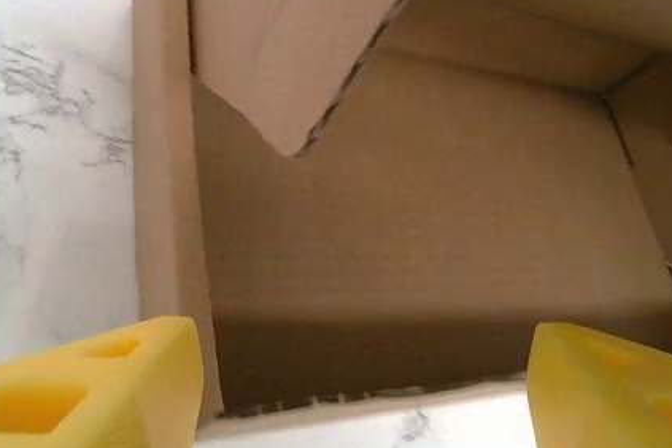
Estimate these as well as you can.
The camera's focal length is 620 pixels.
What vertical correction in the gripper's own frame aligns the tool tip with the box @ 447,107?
down: 4.9 centimeters

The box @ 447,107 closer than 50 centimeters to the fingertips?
yep

